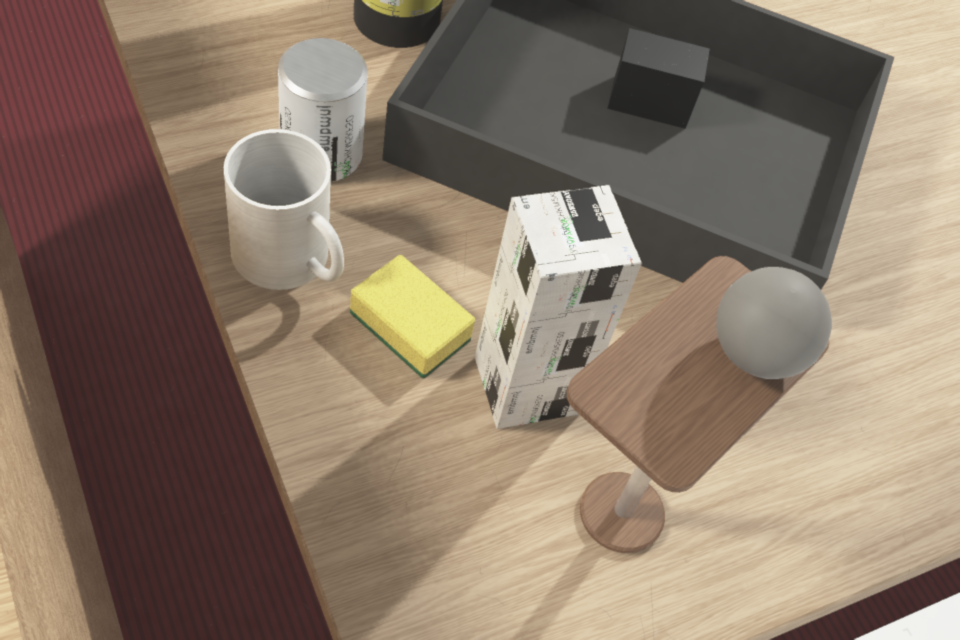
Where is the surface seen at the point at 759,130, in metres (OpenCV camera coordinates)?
(0.276, -0.187, 1.133)

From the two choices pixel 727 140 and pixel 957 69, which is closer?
pixel 727 140

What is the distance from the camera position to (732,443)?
67.3 centimetres

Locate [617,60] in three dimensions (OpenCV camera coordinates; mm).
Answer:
(139, -263, 1164)

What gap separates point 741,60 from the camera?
1176 mm

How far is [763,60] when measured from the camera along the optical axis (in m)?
1.17

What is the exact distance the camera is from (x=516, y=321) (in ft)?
2.66

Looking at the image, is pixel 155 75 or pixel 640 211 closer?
pixel 640 211

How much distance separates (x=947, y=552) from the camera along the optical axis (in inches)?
35.46

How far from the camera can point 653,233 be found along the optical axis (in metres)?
0.98

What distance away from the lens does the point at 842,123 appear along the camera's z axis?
1.15 metres

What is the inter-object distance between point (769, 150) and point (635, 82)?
0.494ft

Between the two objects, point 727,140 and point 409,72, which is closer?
point 409,72

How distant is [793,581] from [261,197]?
53.0 centimetres

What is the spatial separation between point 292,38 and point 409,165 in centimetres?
19.9

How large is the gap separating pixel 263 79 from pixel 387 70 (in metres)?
0.12

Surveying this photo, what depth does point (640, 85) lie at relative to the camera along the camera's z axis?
3.577 ft
